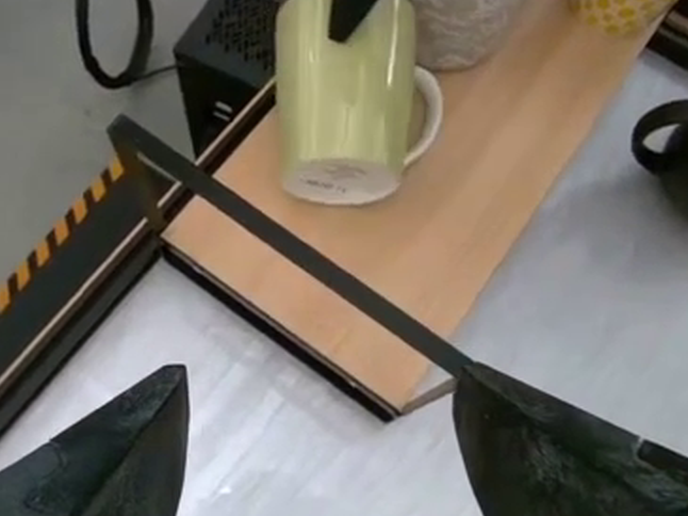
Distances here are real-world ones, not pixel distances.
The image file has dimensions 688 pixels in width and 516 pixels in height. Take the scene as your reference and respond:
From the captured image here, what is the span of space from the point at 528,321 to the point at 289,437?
0.197 meters

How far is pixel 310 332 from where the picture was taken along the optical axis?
396mm

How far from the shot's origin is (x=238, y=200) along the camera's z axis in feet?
0.913

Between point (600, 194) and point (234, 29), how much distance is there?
1.879 feet

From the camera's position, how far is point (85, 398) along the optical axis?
40.3 centimetres

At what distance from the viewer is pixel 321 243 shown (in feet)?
1.372

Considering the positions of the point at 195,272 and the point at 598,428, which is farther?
the point at 195,272

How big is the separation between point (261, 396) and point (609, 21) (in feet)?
1.269

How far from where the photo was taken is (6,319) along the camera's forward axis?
3.929 ft

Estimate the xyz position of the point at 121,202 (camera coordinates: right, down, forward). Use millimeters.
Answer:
(-500, -125, 1328)

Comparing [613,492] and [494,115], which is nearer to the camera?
[613,492]

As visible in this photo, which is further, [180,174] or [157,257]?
[157,257]

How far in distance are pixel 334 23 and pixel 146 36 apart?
125.2 cm

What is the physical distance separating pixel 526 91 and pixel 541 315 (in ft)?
0.553

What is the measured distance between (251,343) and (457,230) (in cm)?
16.4

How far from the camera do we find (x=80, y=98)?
1.435m

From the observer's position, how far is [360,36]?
35.9 cm

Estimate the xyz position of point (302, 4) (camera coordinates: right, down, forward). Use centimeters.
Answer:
(-2.5, -14.8, 36.4)

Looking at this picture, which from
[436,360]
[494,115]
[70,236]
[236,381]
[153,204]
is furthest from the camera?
[70,236]

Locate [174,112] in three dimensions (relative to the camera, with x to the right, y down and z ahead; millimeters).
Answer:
(-412, -353, 1452)

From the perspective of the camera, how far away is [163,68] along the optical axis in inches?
58.32

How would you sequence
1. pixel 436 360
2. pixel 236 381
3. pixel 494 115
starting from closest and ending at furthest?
1. pixel 436 360
2. pixel 236 381
3. pixel 494 115

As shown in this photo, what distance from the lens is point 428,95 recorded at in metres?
0.421
